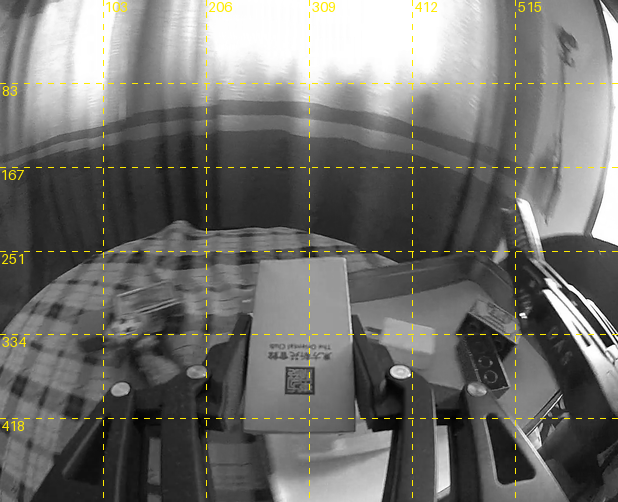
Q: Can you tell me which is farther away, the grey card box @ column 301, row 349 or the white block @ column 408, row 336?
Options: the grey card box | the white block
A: the white block
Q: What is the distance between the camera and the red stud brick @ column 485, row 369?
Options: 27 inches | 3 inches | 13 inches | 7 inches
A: 7 inches
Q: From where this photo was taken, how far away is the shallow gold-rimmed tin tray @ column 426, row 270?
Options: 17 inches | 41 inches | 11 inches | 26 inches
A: 11 inches
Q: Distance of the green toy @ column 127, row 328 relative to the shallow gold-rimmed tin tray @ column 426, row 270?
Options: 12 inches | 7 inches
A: 12 inches
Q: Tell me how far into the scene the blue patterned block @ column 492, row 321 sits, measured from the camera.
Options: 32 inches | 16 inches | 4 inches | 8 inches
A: 8 inches
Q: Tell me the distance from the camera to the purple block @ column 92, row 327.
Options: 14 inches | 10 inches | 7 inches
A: 7 inches
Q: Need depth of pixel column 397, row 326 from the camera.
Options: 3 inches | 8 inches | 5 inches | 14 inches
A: 8 inches
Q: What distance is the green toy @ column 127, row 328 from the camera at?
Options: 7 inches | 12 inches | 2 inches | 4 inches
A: 7 inches
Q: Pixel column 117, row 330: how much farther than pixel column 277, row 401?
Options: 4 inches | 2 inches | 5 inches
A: 4 inches
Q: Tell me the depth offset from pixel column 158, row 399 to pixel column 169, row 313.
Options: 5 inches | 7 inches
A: 7 inches
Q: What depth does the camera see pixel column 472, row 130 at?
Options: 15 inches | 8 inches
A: 15 inches
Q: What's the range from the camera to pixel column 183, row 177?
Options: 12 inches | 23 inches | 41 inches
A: 23 inches
